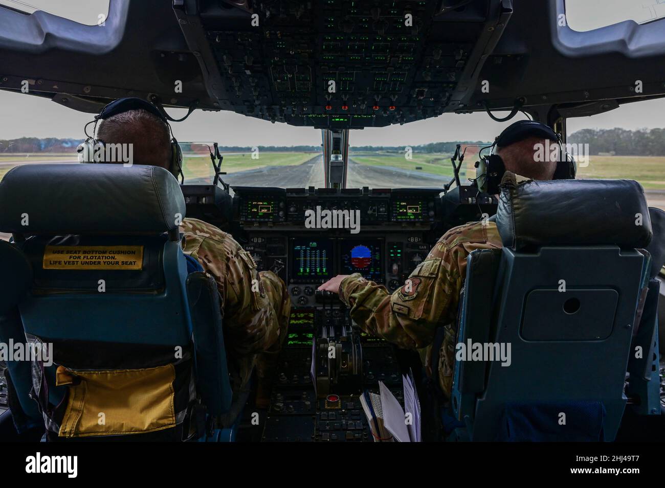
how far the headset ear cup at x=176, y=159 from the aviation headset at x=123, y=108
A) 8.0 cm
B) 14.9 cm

B

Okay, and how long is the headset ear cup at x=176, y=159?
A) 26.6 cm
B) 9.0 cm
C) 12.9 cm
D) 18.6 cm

B

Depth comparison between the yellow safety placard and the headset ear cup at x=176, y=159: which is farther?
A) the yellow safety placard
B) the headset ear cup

B

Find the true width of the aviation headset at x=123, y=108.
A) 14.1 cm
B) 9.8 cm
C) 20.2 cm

C

